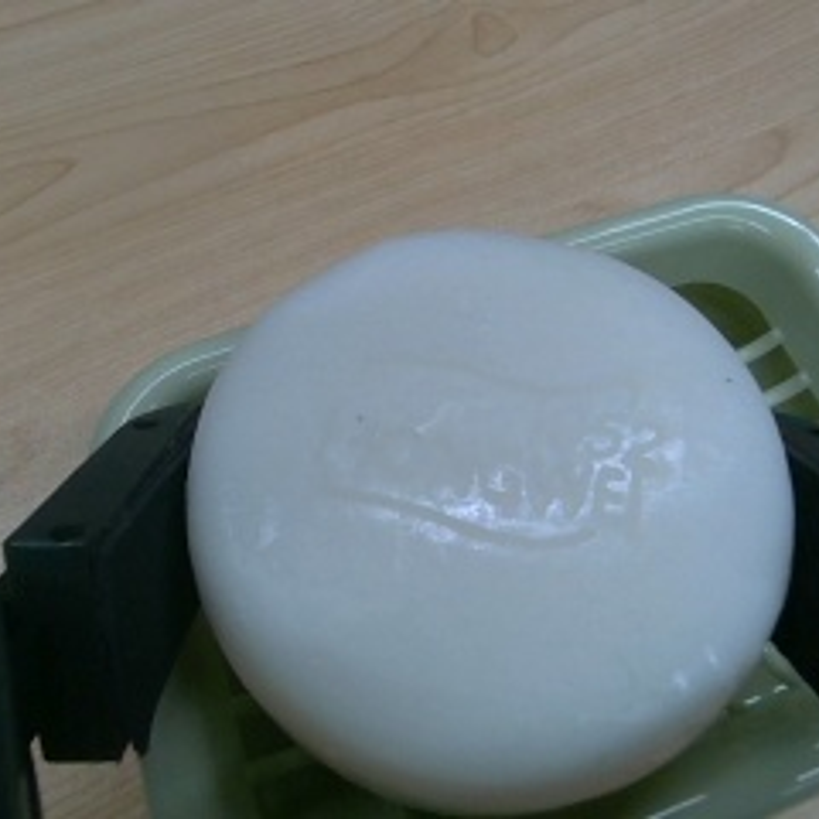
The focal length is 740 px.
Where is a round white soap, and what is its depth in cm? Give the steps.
Position in the image: (493, 496)
Opposite edges: (189, 522), (789, 522)
Size in the image = 789 - 189 = 600 px
True size ≈ 6.0 cm
Distance = focal length * true size / size in the image = 740 * 6.0 / 600 = 7.4 cm
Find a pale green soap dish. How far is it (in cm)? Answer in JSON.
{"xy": [728, 247], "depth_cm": 12.3}
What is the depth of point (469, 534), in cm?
6.9
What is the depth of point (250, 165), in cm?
16.5
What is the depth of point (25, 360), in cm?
14.5
